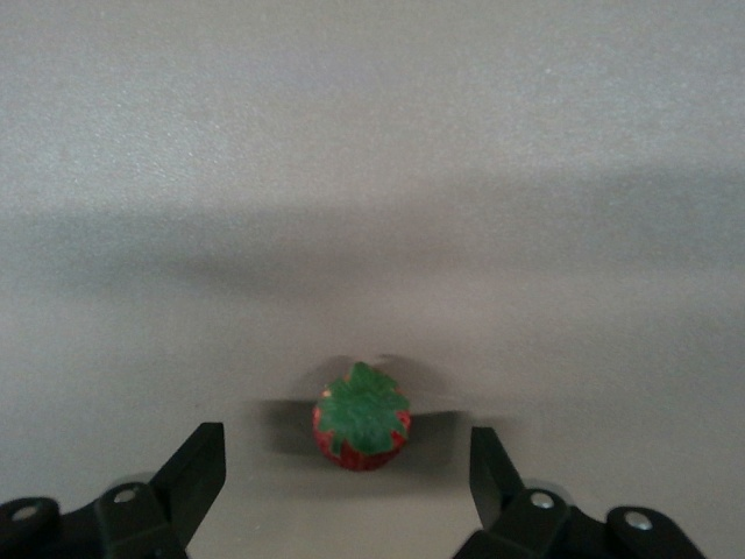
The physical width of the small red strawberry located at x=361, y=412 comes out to 1.2 inches.
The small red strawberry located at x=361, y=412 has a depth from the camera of 5.3 inches.
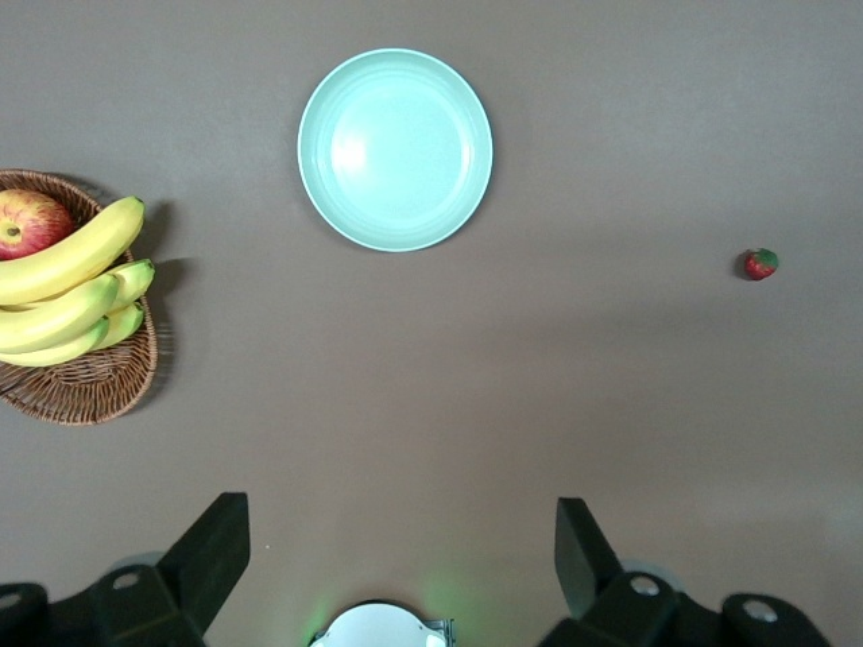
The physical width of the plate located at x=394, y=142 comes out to 7.8 inches.
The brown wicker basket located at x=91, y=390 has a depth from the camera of 23.6 inches.
